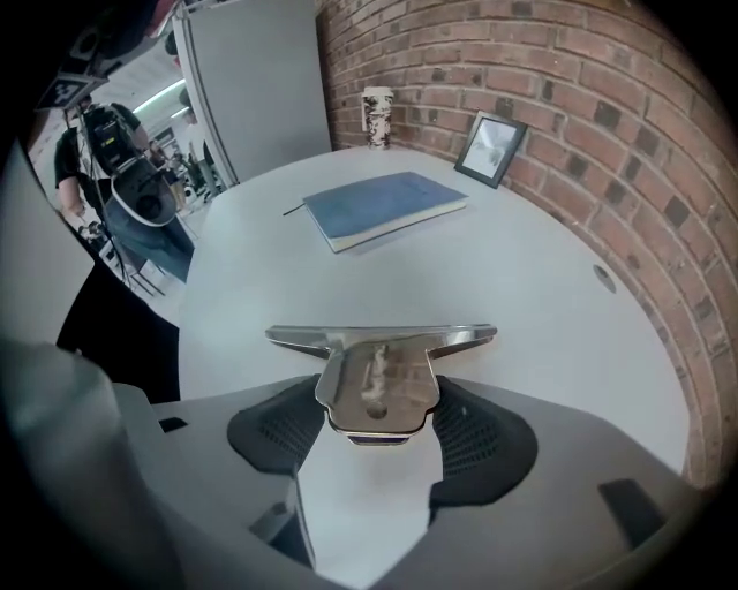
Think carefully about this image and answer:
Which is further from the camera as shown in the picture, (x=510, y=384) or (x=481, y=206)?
(x=481, y=206)

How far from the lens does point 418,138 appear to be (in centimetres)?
41.0

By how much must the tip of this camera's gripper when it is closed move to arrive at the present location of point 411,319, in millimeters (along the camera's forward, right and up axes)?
(26, 33, 33)

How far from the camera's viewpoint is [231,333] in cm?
12.7

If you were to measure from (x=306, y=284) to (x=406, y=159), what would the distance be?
16.67 inches

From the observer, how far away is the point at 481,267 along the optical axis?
0.162 metres

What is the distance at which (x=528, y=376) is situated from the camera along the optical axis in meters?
0.101

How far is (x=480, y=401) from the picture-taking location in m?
0.059

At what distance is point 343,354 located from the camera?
0.095 metres

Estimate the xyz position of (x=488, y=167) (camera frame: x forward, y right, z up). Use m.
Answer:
(0.274, 0.225, 0.257)

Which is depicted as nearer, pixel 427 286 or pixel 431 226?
pixel 427 286

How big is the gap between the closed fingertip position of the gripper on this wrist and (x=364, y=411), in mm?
40

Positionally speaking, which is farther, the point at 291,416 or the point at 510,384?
the point at 510,384

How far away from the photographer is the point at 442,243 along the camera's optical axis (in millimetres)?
183

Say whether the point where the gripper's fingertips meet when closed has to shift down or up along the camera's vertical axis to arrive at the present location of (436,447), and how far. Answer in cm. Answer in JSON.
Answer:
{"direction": "down", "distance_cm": 4.1}

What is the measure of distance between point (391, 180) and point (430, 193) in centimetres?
7.8

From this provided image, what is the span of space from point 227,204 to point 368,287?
1.345 ft

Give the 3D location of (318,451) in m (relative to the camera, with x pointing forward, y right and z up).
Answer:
(0.084, -0.037, -0.098)

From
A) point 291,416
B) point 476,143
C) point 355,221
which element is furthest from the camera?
point 476,143

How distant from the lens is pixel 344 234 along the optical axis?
0.173 meters

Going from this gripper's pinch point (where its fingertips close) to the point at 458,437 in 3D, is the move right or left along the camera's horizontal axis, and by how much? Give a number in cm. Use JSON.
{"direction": "right", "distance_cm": 4.3}

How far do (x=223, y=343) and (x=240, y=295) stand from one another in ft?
0.170

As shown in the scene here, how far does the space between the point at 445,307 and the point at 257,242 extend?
0.770 ft

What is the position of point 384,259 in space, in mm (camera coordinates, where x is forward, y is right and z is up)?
(170, 7, 34)

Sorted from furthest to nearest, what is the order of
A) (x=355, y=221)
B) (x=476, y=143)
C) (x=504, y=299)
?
(x=476, y=143) → (x=355, y=221) → (x=504, y=299)

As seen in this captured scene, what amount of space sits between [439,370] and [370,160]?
0.469 metres

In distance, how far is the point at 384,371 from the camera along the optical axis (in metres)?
0.085
